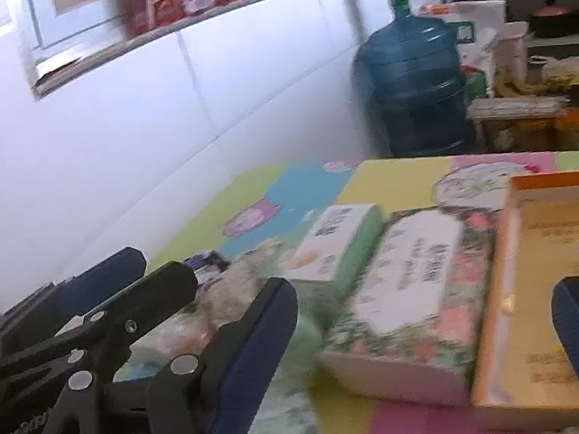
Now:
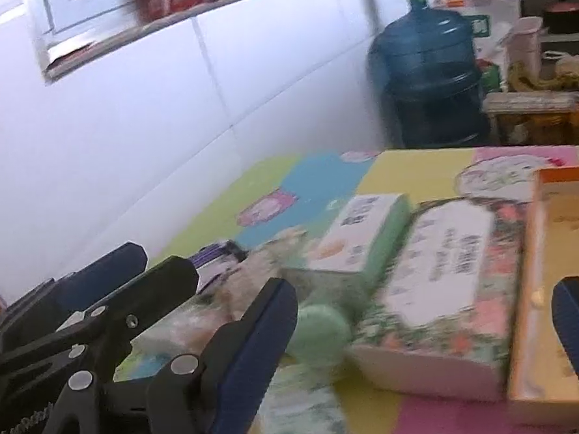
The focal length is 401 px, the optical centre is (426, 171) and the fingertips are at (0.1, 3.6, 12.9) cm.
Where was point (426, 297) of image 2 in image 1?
[394, 305]
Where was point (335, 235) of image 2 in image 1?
[309, 246]
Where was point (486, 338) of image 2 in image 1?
[449, 345]
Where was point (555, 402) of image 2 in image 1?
[523, 407]
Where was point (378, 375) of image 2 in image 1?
[349, 380]
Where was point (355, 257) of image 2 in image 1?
[327, 267]
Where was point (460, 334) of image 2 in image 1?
[424, 341]
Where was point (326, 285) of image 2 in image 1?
[300, 294]
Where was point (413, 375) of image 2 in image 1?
[380, 380]
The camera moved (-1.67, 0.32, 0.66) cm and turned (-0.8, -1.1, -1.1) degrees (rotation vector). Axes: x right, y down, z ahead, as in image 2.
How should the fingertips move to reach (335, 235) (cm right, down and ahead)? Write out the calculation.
In image 1: (309, 246)
Lens distortion: too large to triangulate
Estimated depth: about 27.7 cm
Right of the camera: about -6.5 cm
Down from the camera: about 4.5 cm
Offset = (right, down, depth) - fingertips = (-6.5, 4.5, 27.7) - (0.1, 3.6, 12.9) = (-6.6, 0.9, 14.8) cm
If I closed now, would that point be between the fingertips? no
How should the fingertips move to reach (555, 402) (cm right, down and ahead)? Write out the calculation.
In image 1: (523, 407)
Lens distortion: too large to triangulate
Estimated depth: about 16.7 cm
Right of the camera: about 6.4 cm
Down from the camera: about 11.4 cm
Offset = (right, down, depth) - fingertips = (6.4, 11.4, 16.7) - (0.1, 3.6, 12.9) = (6.3, 7.8, 3.8) cm
If I closed now, would that point be between the fingertips? no
